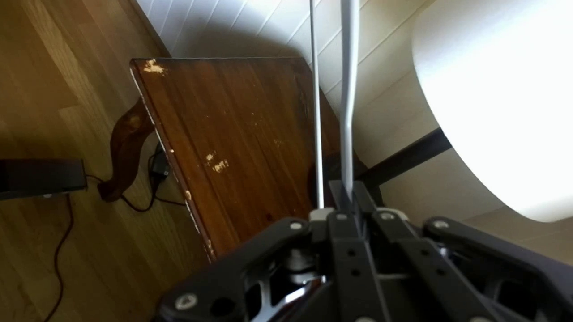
So how far away from us is the table at 241,134 in this picture? In mm, please.
543 millimeters
So how far away from us is the lampshade at 501,112 in this picture? In mm, please.
272 millimeters
So how far away from us is point 165,53 in this picture? In mm, please.
1181 millimeters
So how far away from us is point 294,64 in this picture? In mm, please.
700 millimeters
So how far away from us is point 104,41 in this picture? In mm, please.
1075 millimeters
So how far away from us is point 92,40 in this picture? In mm, please.
1053 millimeters
Roughly how far is point 400,165 from the table at 241,134 in the actual scene? In mm, please.
254 millimeters
